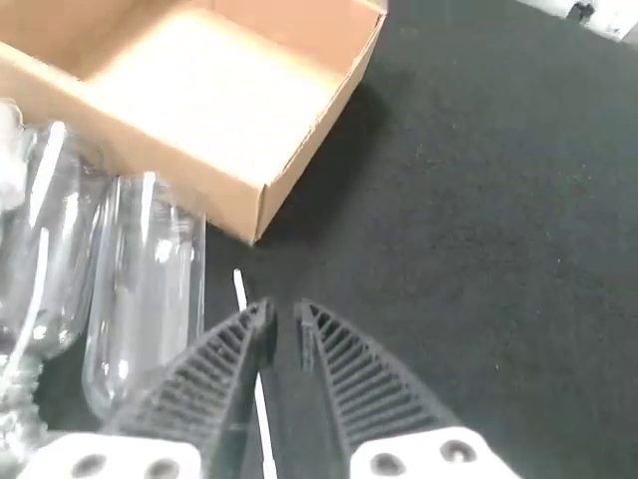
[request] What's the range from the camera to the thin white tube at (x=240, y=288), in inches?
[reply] 8.6 inches
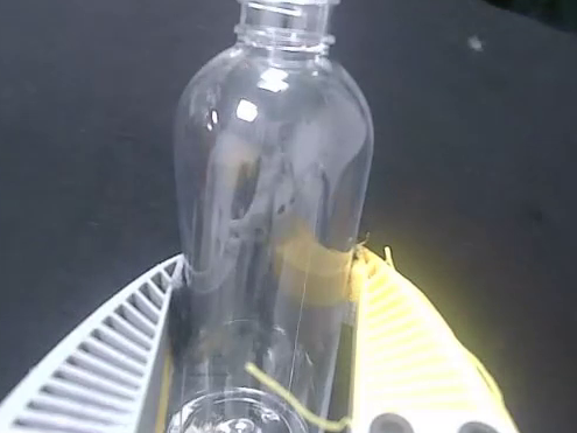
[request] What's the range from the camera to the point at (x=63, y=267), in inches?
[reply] 9.2 inches
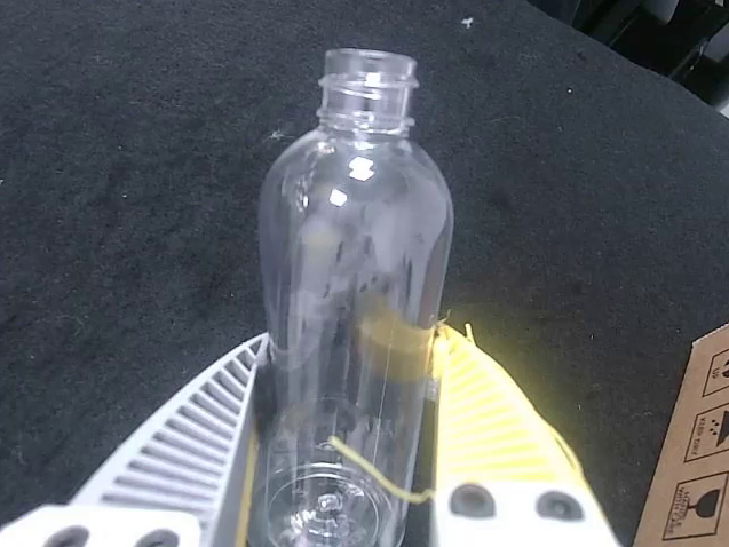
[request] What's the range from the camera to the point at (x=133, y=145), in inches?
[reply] 9.3 inches
